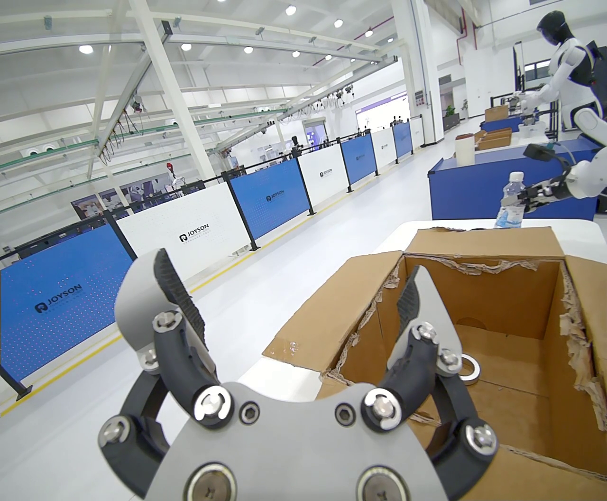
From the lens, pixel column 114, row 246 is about 2.30 m away.
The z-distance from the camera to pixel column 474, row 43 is 9.34 m.
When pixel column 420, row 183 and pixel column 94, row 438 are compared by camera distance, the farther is pixel column 420, row 183.
